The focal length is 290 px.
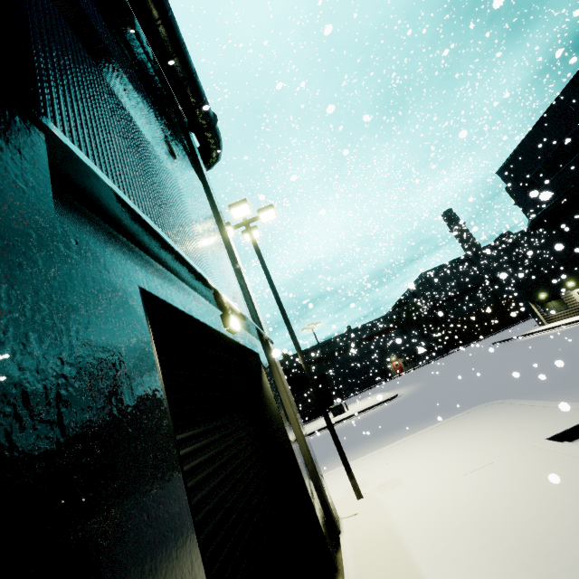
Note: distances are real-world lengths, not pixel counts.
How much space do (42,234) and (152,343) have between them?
1.20 metres

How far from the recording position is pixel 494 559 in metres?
4.12

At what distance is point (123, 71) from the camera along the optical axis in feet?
17.5

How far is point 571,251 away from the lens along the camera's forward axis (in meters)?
24.6

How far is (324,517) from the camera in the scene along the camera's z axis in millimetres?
6672

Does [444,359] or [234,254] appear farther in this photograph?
[444,359]

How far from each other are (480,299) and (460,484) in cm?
6020

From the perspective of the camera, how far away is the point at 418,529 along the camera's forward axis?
557 cm

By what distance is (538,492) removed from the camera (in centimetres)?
513

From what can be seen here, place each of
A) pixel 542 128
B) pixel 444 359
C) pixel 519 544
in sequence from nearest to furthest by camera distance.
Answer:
pixel 519 544, pixel 542 128, pixel 444 359

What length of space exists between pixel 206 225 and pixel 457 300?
60.8 meters

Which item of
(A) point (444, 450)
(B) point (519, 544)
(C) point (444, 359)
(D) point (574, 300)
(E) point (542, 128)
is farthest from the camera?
(C) point (444, 359)

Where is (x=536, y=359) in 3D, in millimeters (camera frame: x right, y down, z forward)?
(14769, 4200, 17344)

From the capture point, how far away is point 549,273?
27.6 m

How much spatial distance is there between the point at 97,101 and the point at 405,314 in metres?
59.1

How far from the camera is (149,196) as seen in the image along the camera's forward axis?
3768 millimetres

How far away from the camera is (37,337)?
3.44 ft

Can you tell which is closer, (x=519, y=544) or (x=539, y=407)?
(x=519, y=544)

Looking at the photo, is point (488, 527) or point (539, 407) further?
point (539, 407)

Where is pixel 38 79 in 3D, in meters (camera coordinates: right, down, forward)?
(-1.94, -1.63, 2.24)

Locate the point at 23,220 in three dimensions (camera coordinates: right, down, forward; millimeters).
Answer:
(-1114, -289, 1210)

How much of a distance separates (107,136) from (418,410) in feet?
64.1

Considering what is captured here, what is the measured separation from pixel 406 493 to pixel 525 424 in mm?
4077
